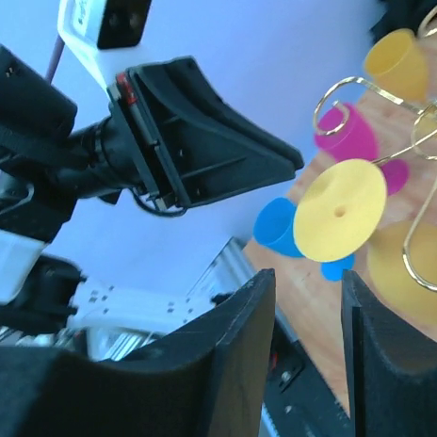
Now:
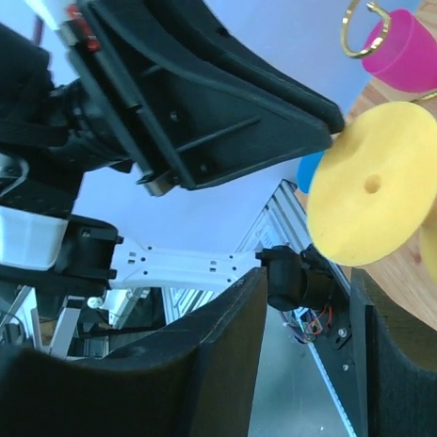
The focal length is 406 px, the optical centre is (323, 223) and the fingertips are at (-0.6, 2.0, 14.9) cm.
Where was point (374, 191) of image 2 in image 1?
[340, 216]
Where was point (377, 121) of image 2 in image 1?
[341, 171]
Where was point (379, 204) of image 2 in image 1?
[343, 223]
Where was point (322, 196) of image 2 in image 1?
[304, 217]
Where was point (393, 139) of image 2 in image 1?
[352, 183]
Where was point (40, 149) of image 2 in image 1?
[50, 175]
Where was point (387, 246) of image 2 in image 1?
[349, 247]
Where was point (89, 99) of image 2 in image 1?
[115, 137]
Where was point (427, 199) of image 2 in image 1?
[374, 219]
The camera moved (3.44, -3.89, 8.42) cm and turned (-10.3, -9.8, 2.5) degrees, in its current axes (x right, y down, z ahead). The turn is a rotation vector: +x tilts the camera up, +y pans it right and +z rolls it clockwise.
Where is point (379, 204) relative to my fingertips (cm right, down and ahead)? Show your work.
In image 1: (343, 223)
Lens distortion: small
With the camera's turn undone = (343, 223) rotated by (10.3, 9.8, -2.5) degrees = (413, 146)
Parallax in y = 146 - 204 = -58 px
Pixels from centre = 146 - 223 = -77 px
Depth = (focal length * move down - pixels from centre * move ahead) / parallax = (406 * (-3.89) - (-77) * 8.42) / (-58) = (-1579.34 - (-648.34)) / (-58) = -931 / (-58) = 16.1 cm
Right of the camera = (x - centre x) * depth / focal length = (379 - 323) * 16.1 / 406 = 2.2 cm
Down from the camera = (y - centre y) * depth / focal length = (204 - 223) * 16.1 / 406 = -0.8 cm
Offset = (right, down, depth) - fingertips = (2.2, -0.8, 16.1) - (-0.6, 2.0, 14.9) = (2.8, -2.8, 1.2) cm
Would the fingertips close on that exact spot? no
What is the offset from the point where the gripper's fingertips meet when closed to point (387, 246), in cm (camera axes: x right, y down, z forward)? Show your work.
In image 1: (349, 247)
Lens distortion: small
With the camera's turn undone = (349, 247) rotated by (10.3, 9.8, -2.5) degrees = (420, 170)
Parallax in y = 170 - 246 = -76 px
Pixels from centre = 170 - 223 = -53 px
Depth = (focal length * move down - pixels from centre * move ahead) / parallax = (406 * (-3.89) - (-53) * 8.42) / (-76) = (-1579.34 - (-446.26)) / (-76) = -1133.08 / (-76) = 14.9 cm
Right of the camera = (x - centre x) * depth / focal length = (387 - 323) * 14.9 / 406 = 2.3 cm
Down from the camera = (y - centre y) * depth / focal length = (246 - 223) * 14.9 / 406 = 0.8 cm
Offset = (right, down, depth) - fingertips = (2.3, 0.8, 14.9) - (-0.6, 2.0, 14.9) = (2.9, -1.2, 0.0) cm
Would the fingertips close on that exact spot? maybe
